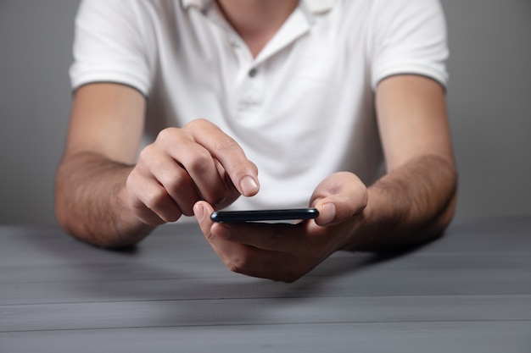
Depth of the smartphone at 264,215 from the viewer (mm)? Number only.

657

